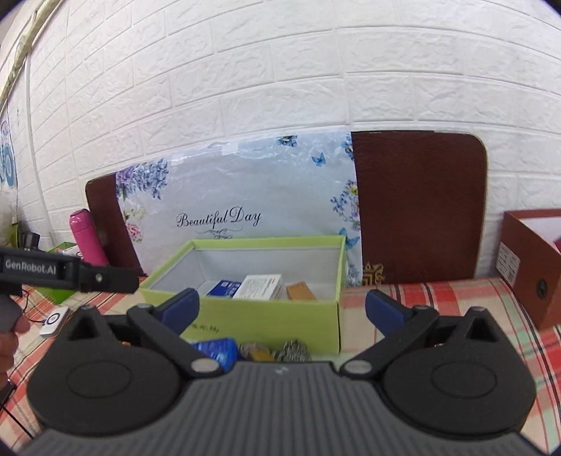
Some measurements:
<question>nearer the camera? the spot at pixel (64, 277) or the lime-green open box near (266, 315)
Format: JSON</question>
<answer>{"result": "spot at pixel (64, 277)"}</answer>
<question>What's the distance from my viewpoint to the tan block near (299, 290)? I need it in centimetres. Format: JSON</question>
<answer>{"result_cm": 39.2}</answer>
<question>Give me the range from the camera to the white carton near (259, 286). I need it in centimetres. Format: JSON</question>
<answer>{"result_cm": 40.2}</answer>
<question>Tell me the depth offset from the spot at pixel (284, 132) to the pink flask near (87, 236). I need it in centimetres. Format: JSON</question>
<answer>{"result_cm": 12.7}</answer>
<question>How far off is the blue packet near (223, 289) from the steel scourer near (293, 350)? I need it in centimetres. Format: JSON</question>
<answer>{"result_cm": 20.4}</answer>
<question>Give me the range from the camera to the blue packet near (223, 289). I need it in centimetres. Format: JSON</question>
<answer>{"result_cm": 43.6}</answer>
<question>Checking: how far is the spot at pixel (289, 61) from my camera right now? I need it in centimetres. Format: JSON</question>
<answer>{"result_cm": 34.5}</answer>
